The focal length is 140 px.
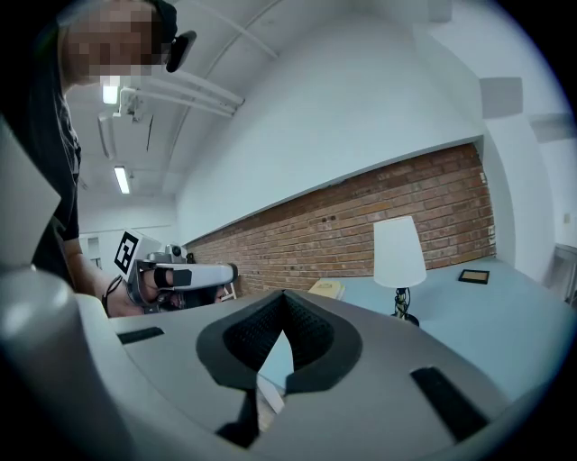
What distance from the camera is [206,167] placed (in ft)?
6.406

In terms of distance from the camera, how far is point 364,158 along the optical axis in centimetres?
67.1

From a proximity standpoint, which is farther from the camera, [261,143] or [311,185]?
[261,143]

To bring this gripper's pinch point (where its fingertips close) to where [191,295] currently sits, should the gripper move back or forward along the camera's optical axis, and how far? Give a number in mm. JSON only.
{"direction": "forward", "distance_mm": 41}

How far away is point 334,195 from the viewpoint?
0.937 metres

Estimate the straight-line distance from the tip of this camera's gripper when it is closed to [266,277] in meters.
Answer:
1.465

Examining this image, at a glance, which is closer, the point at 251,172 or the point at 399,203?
the point at 399,203

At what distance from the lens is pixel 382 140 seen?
0.592 meters

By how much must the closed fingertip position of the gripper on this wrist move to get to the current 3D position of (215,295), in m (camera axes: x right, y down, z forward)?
(-0.089, 0.041, 0.055)

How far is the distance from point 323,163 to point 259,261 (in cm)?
118.9

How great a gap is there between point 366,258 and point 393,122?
863 millimetres

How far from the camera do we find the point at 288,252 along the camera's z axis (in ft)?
4.051

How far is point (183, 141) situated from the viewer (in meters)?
1.927

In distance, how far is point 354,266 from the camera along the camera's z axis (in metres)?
0.884

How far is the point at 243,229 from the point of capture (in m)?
1.626

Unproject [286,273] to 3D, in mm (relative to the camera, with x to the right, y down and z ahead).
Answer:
(-5, 453, 1274)

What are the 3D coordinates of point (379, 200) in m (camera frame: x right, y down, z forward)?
(0.583, -0.165, 0.759)

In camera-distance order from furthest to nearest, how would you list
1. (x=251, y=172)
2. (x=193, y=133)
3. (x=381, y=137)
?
(x=193, y=133) > (x=251, y=172) > (x=381, y=137)

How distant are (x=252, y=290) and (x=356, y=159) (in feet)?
5.788

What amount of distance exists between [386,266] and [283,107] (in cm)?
134.8

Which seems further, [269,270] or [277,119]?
[269,270]

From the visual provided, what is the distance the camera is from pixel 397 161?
0.615 meters

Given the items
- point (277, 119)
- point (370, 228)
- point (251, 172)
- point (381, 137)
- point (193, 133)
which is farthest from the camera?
point (193, 133)

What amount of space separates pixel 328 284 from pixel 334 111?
1.124 metres

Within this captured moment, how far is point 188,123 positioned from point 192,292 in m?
2.714

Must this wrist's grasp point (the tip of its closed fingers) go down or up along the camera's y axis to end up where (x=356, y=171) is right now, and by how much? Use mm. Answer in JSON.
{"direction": "up", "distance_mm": 376}

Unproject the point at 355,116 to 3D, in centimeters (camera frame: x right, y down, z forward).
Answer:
(42.8, -68.3, 65.8)
